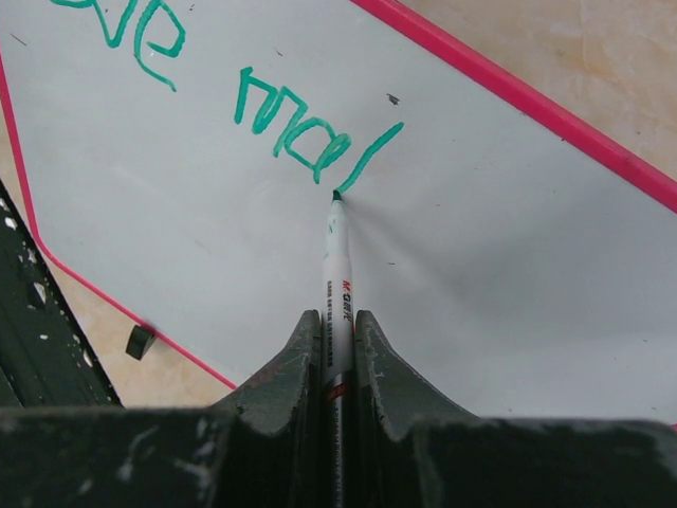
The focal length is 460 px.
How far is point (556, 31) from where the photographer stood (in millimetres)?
353

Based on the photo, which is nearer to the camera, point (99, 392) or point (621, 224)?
point (621, 224)

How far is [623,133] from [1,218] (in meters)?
0.500

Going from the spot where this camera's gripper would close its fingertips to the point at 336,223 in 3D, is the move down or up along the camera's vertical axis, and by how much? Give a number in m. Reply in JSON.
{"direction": "up", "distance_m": 0.032}

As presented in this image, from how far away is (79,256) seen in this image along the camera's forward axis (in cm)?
31.7

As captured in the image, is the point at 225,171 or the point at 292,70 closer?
the point at 292,70

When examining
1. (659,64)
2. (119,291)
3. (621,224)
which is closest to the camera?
(621,224)

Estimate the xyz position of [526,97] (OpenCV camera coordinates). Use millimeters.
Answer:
(53, -44, 127)

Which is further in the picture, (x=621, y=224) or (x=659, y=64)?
(x=659, y=64)

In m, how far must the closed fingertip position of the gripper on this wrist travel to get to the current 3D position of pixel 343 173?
0.057

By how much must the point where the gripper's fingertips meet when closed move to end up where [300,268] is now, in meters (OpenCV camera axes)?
(-0.019, -0.015, 0.071)

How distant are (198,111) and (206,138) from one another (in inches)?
0.46

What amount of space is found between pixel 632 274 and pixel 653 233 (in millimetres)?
17

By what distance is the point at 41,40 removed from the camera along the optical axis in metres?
0.206

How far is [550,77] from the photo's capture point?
13.87 inches

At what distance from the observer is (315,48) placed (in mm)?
147

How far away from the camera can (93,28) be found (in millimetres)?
187

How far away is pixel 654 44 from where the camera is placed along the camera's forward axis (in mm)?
349

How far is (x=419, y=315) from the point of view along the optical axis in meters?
0.201

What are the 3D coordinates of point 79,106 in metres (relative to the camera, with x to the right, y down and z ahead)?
(-0.123, -0.070, 0.221)

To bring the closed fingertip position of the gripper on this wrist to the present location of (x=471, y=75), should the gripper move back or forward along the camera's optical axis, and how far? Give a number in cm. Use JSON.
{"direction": "back", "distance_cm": 1.9}

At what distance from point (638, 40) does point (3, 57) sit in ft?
1.390

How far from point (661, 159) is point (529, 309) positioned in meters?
0.269

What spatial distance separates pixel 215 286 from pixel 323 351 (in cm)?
17.3

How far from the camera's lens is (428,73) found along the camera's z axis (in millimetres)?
135

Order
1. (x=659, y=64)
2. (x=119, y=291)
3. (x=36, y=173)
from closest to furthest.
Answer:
1. (x=36, y=173)
2. (x=119, y=291)
3. (x=659, y=64)

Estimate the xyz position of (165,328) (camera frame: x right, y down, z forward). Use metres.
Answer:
(-0.122, 0.053, 0.328)
